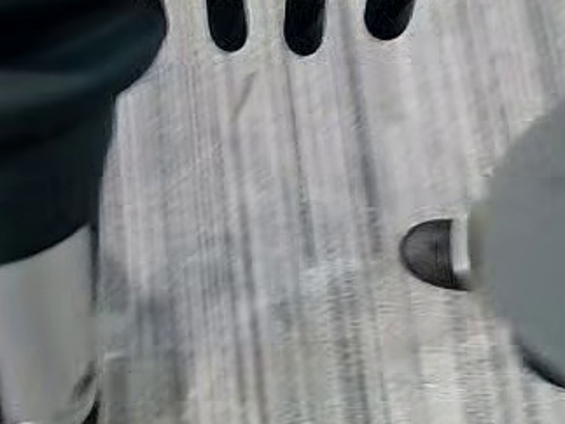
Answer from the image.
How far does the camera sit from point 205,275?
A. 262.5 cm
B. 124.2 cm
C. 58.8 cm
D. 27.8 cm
C. 58.8 cm

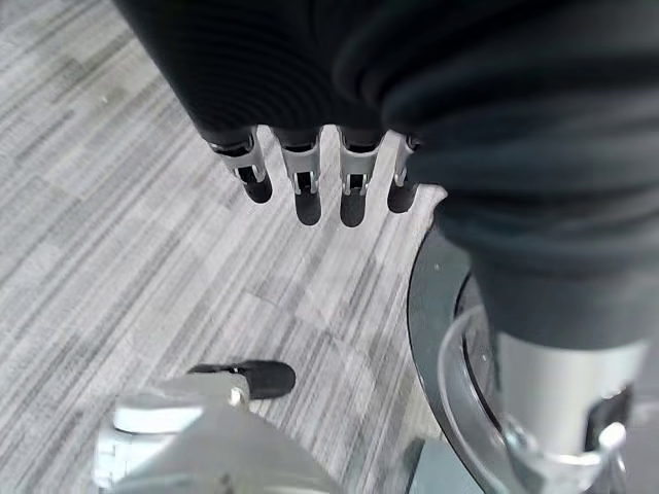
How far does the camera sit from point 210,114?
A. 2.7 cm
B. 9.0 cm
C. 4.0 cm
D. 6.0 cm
B. 9.0 cm

